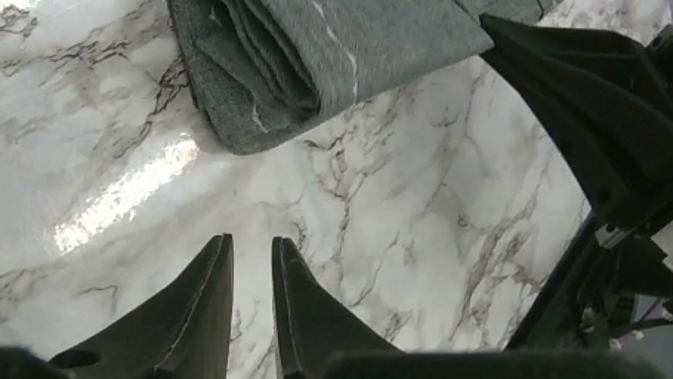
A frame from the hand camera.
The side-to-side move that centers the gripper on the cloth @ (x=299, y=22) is 1.6 cm to the right.
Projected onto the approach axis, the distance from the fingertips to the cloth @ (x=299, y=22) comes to 11.1 cm.
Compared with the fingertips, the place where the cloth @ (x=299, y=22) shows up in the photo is higher.
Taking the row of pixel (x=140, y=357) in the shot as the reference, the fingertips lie above it.
